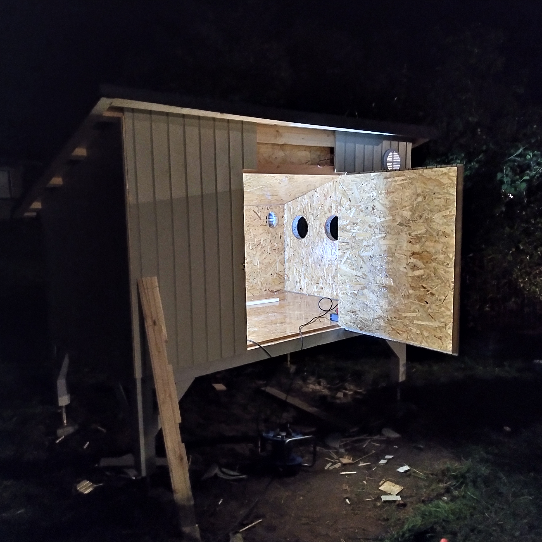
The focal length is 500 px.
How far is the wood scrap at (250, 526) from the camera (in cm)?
252.3
